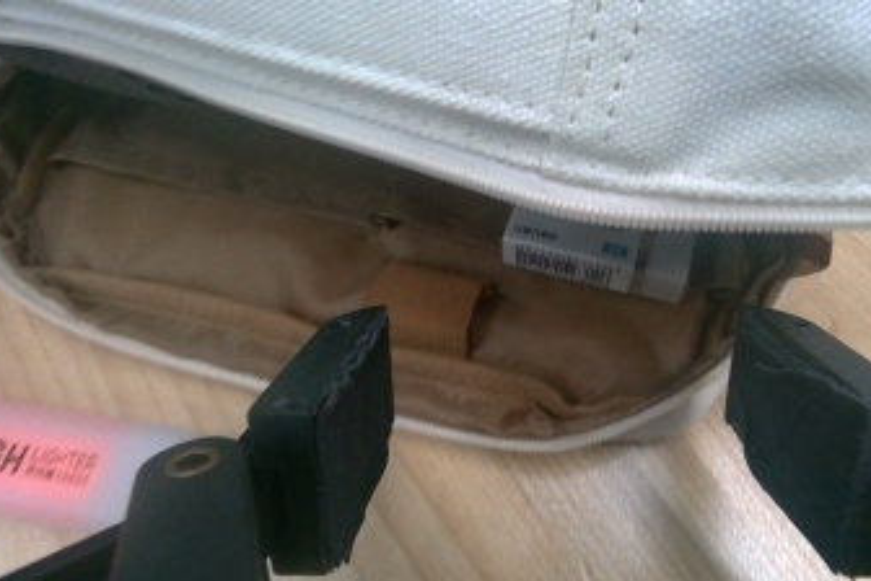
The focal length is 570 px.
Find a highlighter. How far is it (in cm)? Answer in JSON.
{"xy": [27, 468], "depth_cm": 12.6}
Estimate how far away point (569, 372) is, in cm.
13.0
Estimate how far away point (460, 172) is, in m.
0.087
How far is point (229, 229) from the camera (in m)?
0.155
